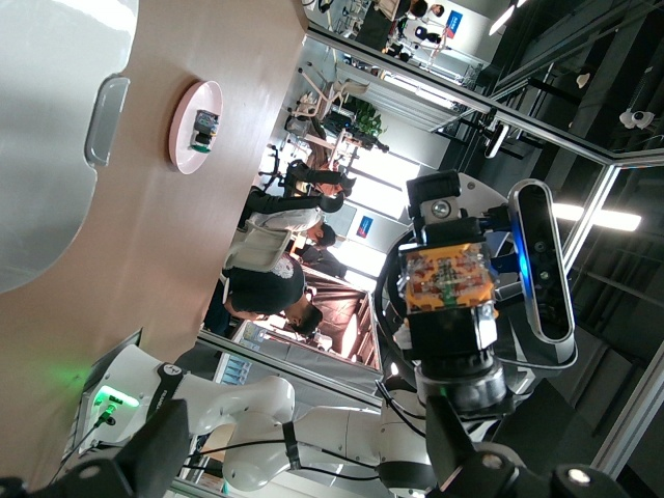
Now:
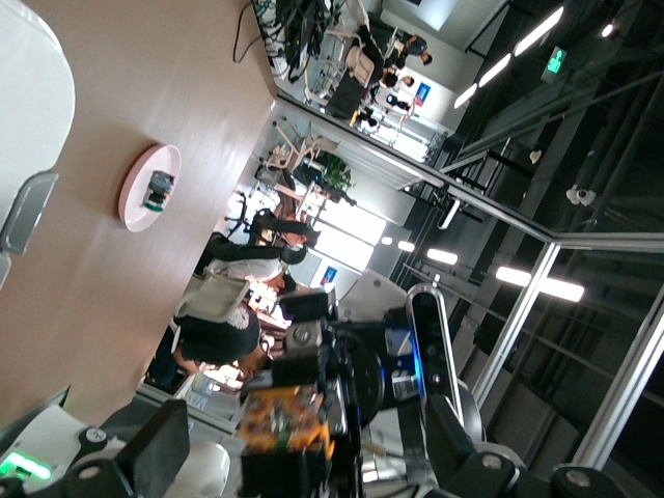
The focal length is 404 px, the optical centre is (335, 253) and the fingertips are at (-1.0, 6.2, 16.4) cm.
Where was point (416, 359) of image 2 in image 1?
[522, 255]
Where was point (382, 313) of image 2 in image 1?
[481, 214]
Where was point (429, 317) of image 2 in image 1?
[536, 213]
